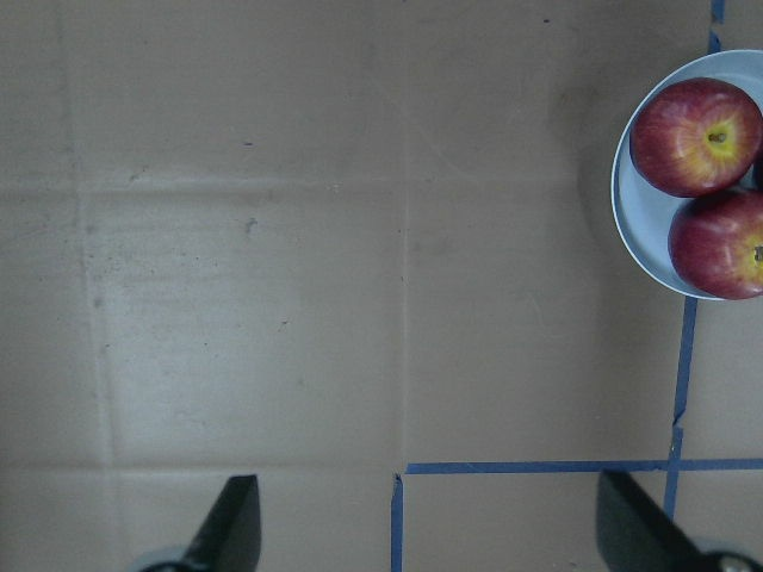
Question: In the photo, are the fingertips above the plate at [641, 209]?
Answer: no

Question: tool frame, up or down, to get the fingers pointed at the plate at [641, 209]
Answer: up

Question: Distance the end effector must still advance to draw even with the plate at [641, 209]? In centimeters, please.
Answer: roughly 28.1cm

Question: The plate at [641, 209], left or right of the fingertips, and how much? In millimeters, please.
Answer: right by 187mm

